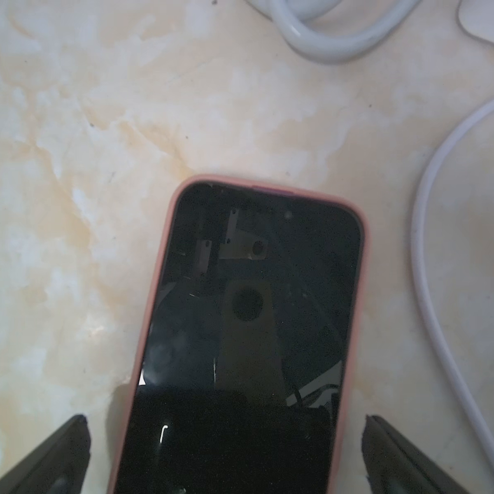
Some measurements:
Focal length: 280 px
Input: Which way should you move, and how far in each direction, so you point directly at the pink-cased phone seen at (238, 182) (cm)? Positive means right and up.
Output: [-0.1, 6.4]
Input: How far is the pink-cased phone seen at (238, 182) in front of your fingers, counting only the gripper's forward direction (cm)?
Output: 5.1
